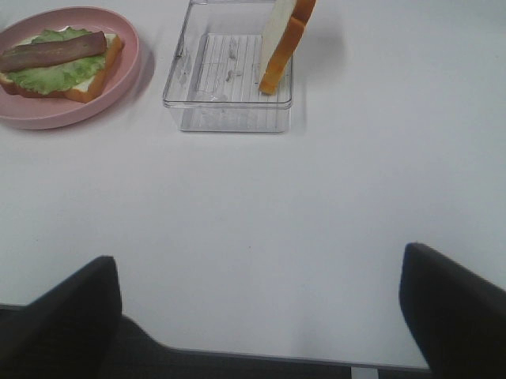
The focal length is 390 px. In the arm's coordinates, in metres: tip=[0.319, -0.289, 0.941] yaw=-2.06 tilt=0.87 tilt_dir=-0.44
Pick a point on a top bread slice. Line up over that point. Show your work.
Top bread slice: at (280, 47)
Where the gripper would land: (263, 346)
Offset right in the image ≈ 0.023 m
Offset up in the image ≈ 0.275 m
Image right, in the arm's axes = (cos(yaw), sin(yaw)) = (cos(-2.06), sin(-2.06)) = (-0.470, -0.883)
Image up, in the arm's axes = (-sin(yaw), cos(yaw)) = (0.883, -0.470)
Move = offset right * image right + offset up * image up = 0.023 * (-0.470, -0.883) + 0.275 * (0.883, -0.470) = (0.232, -0.150) m
Goal = tip + move = (0.319, -0.289) + (0.232, -0.150) = (0.551, -0.439) m
Length of the move = sqrt(0.232^2 + (-0.150)^2) = 0.276 m
Lined up to begin with (within 0.02 m)? 0.276 >= 0.02, so no
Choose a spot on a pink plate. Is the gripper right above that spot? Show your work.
Pink plate: at (131, 71)
Where the gripper would land: (263, 346)
Offset right in the image ≈ -0.144 m
Offset up in the image ≈ 0.292 m
Image right, in the arm's axes = (cos(yaw), sin(yaw)) = (cos(-2.06), sin(-2.06)) = (-0.470, -0.883)
Image up, in the arm's axes = (-sin(yaw), cos(yaw)) = (0.883, -0.470)
Move = offset right * image right + offset up * image up = -0.144 * (-0.470, -0.883) + 0.292 * (0.883, -0.470) = (0.326, -0.010) m
Goal = tip + move = (0.319, -0.289) + (0.326, -0.010) = (0.645, -0.299) m
Length of the move = sqrt(0.326^2 + (-0.010)^2) = 0.326 m
Lined up (within 0.02 m)? 0.326 >= 0.02, so no
